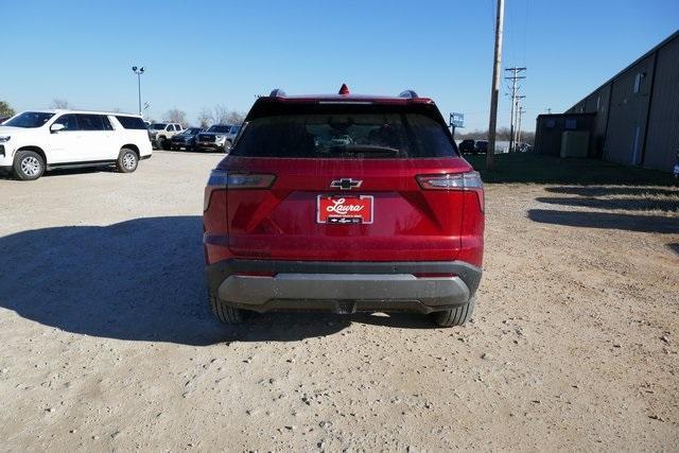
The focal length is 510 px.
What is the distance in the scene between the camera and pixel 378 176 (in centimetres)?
301

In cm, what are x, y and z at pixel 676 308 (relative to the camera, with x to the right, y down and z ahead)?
(299, 73, 452)

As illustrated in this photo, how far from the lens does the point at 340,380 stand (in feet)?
10.5

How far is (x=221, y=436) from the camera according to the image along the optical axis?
262 cm

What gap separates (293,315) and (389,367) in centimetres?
115

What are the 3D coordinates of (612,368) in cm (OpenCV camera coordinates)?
(181, 94, 337)

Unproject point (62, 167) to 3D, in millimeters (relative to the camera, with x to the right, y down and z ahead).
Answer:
(-7653, -1639, 14047)

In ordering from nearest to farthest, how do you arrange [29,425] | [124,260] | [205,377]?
[29,425] < [205,377] < [124,260]

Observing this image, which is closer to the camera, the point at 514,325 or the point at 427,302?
the point at 427,302

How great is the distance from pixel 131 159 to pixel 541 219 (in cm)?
1240

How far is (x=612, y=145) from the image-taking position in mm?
34938

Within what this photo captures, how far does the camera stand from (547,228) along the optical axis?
8336 millimetres

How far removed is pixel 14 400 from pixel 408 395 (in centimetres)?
229

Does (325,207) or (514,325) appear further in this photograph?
(514,325)

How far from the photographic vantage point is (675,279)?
17.7 feet

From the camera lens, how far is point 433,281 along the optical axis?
310cm

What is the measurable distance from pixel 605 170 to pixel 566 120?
25793mm

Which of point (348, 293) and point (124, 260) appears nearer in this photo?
point (348, 293)

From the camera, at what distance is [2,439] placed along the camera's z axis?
257 centimetres

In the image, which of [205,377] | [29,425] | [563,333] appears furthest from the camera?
[563,333]

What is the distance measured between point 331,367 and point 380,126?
161 centimetres

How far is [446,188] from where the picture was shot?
10.1ft

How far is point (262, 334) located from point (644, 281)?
405cm
